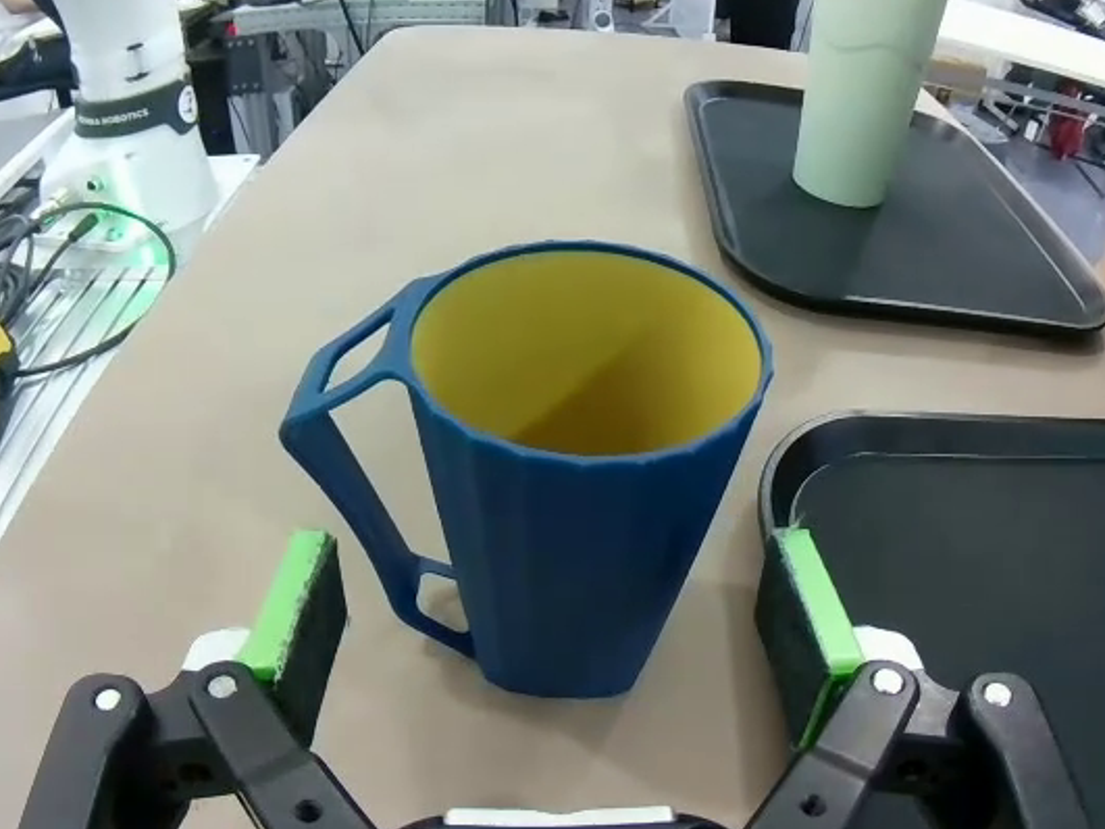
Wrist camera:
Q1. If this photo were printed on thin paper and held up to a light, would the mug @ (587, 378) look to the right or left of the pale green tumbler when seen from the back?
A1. right

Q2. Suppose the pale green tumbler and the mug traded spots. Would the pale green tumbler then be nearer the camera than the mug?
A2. yes

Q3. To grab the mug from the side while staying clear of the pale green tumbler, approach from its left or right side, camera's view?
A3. left

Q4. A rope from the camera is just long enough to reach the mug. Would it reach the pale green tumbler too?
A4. no

